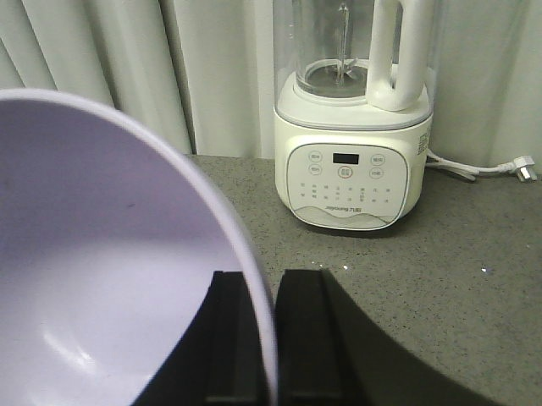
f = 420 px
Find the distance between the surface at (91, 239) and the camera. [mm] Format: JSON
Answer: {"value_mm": 159}
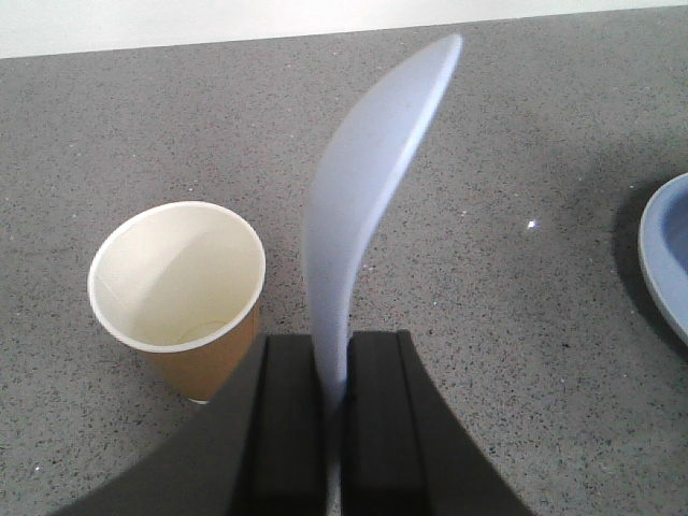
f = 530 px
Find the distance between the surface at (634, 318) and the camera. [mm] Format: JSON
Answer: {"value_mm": 410}
